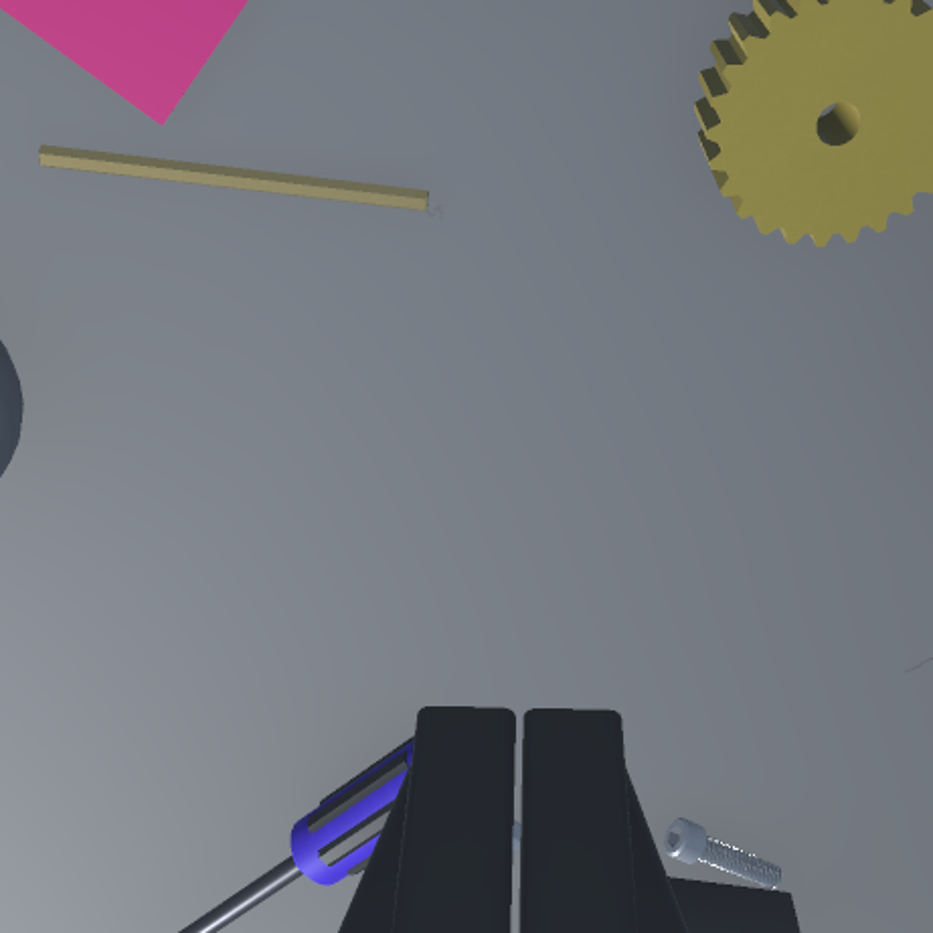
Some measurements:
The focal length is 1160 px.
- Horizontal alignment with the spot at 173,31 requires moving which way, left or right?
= left
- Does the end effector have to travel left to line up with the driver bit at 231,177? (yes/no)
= Yes.
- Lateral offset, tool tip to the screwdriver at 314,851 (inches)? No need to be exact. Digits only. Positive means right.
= -2
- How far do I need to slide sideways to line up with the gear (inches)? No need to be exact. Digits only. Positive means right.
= +2
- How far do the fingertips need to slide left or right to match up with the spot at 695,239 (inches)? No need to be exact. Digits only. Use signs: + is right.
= +1
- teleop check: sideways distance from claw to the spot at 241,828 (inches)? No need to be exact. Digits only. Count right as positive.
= -3
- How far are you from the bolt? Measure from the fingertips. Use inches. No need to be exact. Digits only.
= 8
